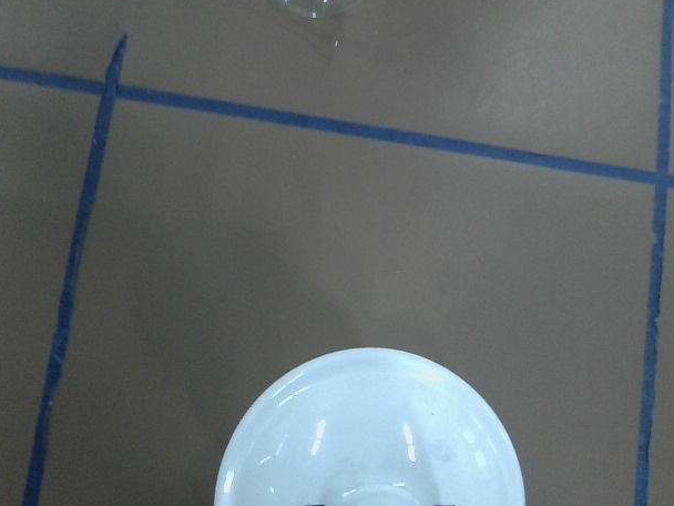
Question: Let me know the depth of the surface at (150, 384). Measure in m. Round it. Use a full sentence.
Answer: The range from the camera to the surface at (150, 384) is 0.37m.

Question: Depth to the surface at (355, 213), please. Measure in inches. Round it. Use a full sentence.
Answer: Looking through the camera, the surface at (355, 213) is about 16in away.

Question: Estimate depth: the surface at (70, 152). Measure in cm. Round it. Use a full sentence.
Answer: In camera coordinates, the surface at (70, 152) has a depth of 39cm.

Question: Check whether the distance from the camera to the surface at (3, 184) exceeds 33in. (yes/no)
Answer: no

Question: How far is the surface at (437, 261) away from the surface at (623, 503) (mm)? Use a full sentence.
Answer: From the surface at (437, 261) to the surface at (623, 503) it is 222mm.

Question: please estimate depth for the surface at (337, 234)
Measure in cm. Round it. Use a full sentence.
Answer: From the viewpoint of this photo, the surface at (337, 234) is 40cm away.

